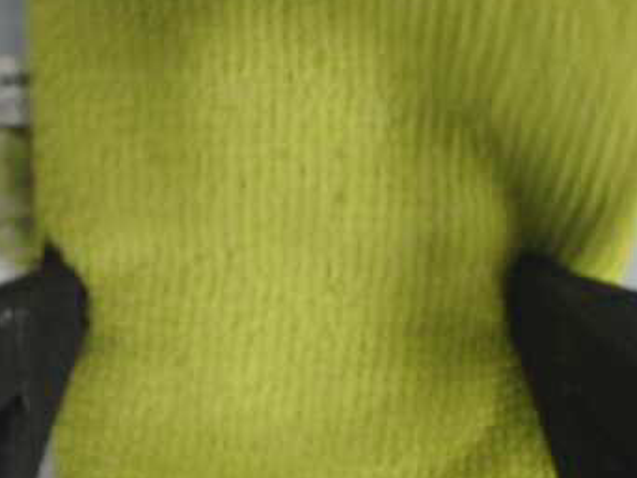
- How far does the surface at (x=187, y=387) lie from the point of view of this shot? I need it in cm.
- 16.3 centimeters
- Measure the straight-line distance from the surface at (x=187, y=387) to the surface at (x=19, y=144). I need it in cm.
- 4.1 centimeters
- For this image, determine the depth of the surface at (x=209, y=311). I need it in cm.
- 16.1 centimeters
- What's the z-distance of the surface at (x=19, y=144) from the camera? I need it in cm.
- 16.4 centimeters
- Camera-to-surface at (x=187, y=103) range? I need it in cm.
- 15.7 centimeters
